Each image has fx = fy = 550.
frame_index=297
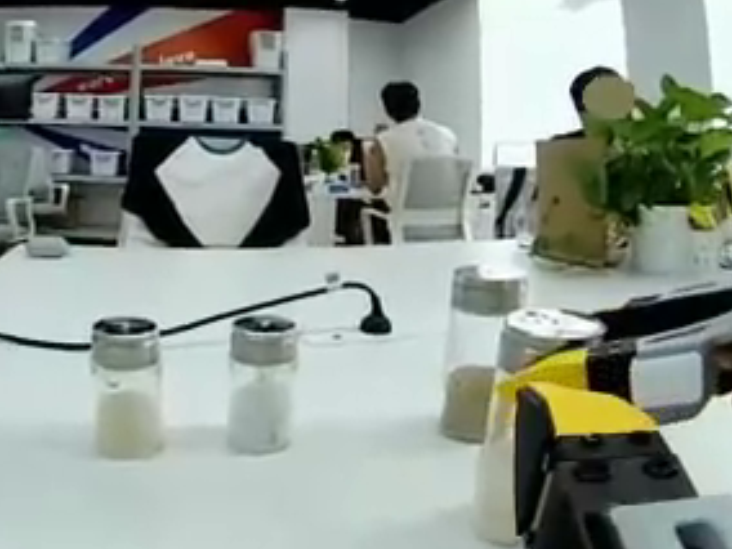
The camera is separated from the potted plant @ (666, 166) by 0.85 m.
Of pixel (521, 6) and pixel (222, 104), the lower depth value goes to pixel (521, 6).
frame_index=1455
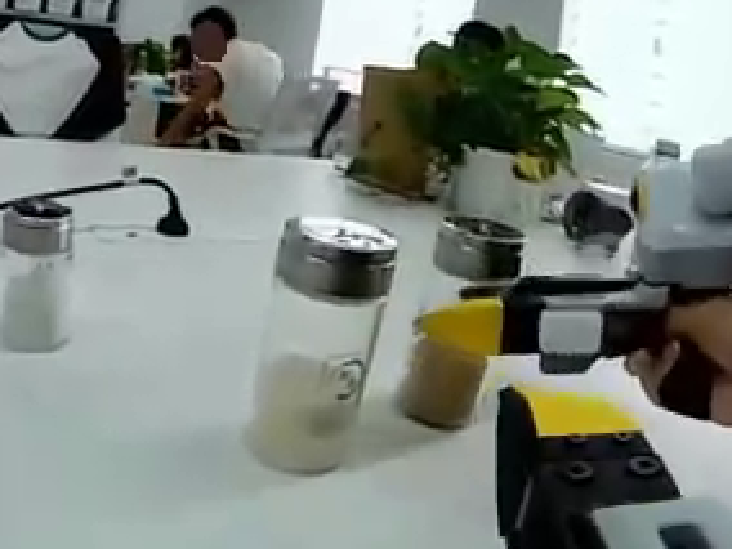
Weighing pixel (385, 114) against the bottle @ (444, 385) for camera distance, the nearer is the bottle @ (444, 385).
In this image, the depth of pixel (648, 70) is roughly 2.15 m.
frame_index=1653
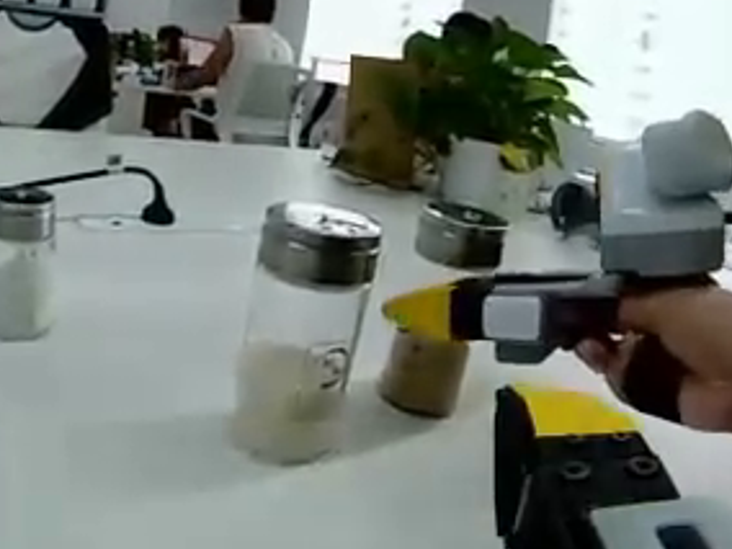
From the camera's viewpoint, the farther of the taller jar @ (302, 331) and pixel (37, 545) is the taller jar @ (302, 331).
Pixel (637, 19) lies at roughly 2.12 m from the camera.
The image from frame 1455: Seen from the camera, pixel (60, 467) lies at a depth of 0.21 m.
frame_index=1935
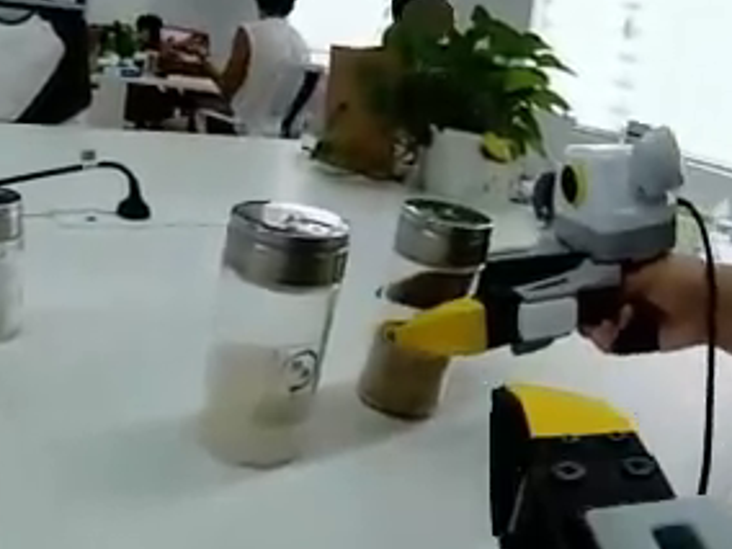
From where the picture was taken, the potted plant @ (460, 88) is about 0.92 m away.
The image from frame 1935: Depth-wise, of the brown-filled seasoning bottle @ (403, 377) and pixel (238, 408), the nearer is pixel (238, 408).
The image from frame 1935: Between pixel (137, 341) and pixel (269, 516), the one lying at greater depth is pixel (137, 341).
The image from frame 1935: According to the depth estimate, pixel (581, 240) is 0.30 m from the camera.
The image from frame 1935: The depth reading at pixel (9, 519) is 0.17 m.
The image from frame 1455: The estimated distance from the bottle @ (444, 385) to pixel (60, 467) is 0.21 m.
